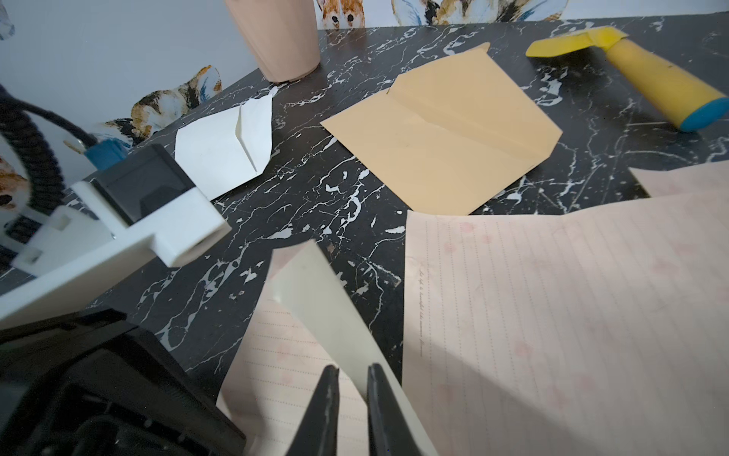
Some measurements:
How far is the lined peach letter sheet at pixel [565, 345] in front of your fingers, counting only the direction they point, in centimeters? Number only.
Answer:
3.0
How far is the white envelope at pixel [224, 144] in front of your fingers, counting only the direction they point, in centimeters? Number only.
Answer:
29.3
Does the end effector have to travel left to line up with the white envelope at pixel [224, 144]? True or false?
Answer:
True
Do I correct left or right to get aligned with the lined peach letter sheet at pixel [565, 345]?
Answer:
right
